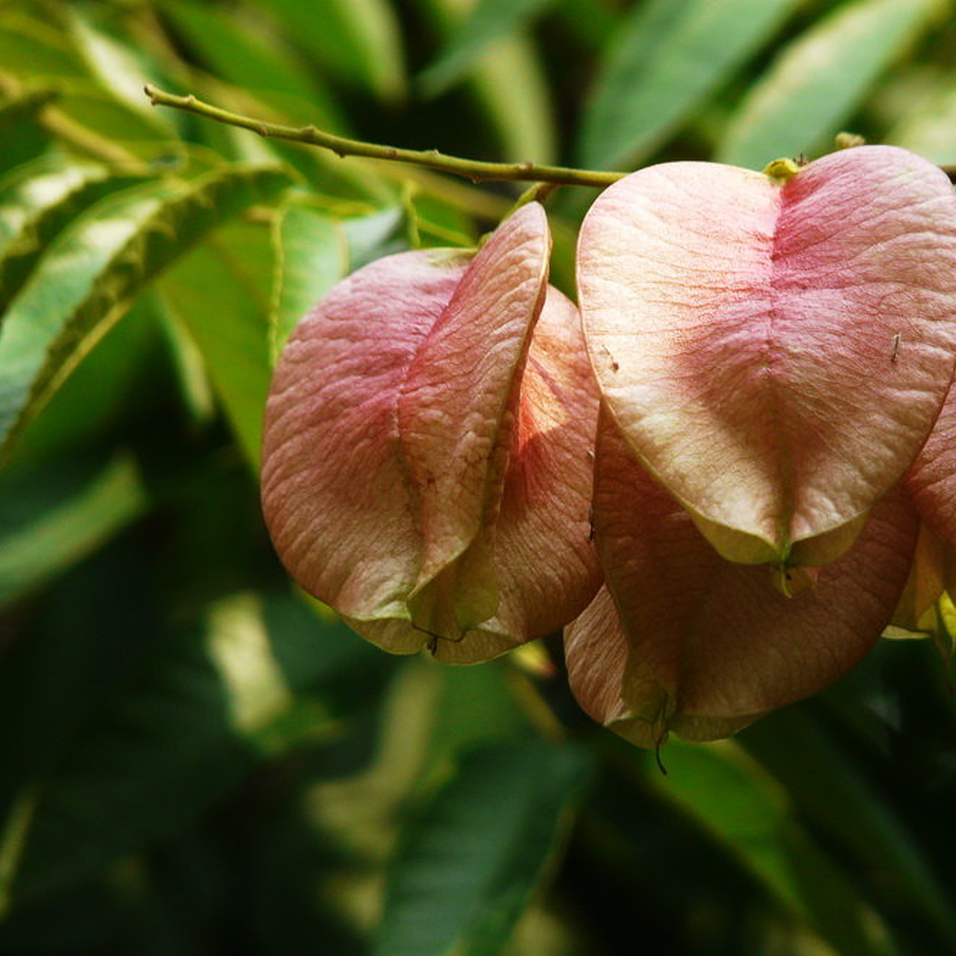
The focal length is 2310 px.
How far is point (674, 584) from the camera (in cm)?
24.3
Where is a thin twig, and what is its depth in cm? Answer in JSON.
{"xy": [601, 180], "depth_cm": 25.9}
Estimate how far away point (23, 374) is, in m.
0.301
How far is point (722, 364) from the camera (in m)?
0.236
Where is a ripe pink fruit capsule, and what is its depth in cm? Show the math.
Position in the image: (439, 447)
Endpoints: (430, 647), (447, 253)
Apparent size = √((447 - 430)² + (647 - 253)²) = 394 px
True size ≈ 4.2 cm
Depth = focal length · true size / apparent size = 2310 · 4.2 / 394 = 24.6 cm
